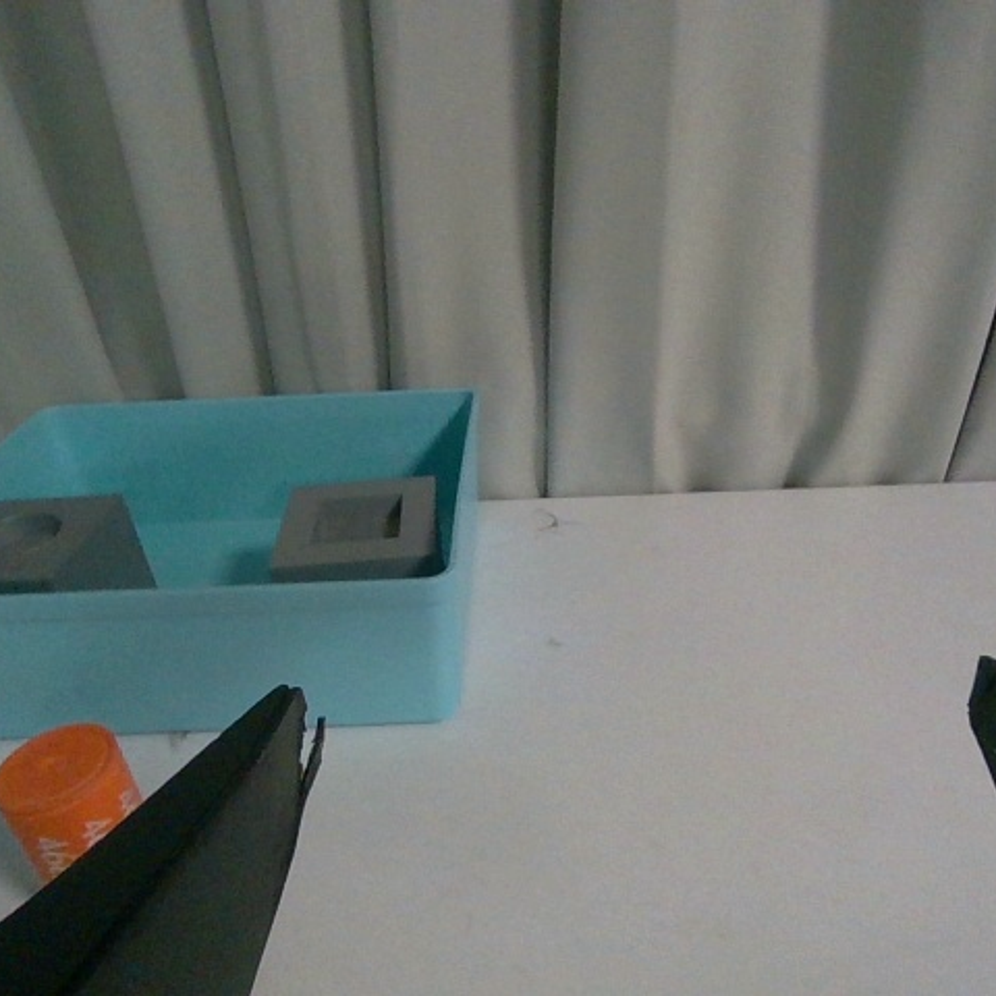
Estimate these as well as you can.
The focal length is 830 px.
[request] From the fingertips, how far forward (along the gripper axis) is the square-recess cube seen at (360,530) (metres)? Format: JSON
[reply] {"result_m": 0.333}
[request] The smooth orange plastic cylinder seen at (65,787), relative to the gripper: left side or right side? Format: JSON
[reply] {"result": "left"}
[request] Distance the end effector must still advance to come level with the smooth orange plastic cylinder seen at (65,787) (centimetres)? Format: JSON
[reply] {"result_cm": 14.5}
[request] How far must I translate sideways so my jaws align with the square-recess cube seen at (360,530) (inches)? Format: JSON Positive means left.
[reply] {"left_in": 4.4}
